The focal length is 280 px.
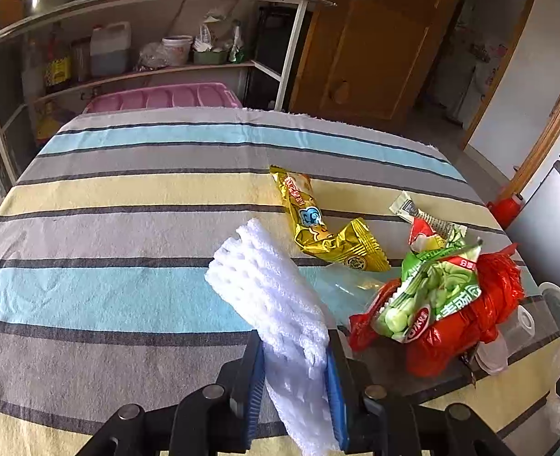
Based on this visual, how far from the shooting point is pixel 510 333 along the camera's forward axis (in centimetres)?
13.9

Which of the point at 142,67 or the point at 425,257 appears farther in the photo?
the point at 142,67

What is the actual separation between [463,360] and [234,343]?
14.6 cm

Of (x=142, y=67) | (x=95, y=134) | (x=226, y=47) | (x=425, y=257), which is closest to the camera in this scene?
(x=425, y=257)

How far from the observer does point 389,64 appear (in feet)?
3.73

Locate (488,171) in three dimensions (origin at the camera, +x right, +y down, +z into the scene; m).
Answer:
(1.816, -0.565, 1.951)

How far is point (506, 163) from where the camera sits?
1778 mm

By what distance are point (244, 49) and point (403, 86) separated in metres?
0.83

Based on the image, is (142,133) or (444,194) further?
(444,194)

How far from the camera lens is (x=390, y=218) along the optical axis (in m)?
0.24

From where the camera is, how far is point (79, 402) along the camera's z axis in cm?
9.5

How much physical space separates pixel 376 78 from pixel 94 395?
1.46 metres

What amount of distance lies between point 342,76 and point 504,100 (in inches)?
67.62

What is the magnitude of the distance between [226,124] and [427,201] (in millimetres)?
246

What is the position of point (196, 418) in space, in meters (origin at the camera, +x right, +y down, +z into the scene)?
(-0.022, 0.048, 0.058)

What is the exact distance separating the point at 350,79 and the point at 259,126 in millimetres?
1042

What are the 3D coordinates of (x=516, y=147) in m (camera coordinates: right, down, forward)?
(1.921, -0.754, 1.646)

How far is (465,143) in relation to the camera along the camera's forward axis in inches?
83.40

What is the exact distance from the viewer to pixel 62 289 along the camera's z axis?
0.14 m

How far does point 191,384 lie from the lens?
11.8 centimetres

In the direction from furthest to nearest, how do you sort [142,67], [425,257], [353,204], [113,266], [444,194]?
[142,67], [444,194], [353,204], [113,266], [425,257]

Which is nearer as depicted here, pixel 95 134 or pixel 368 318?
pixel 368 318

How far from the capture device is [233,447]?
0.06 metres
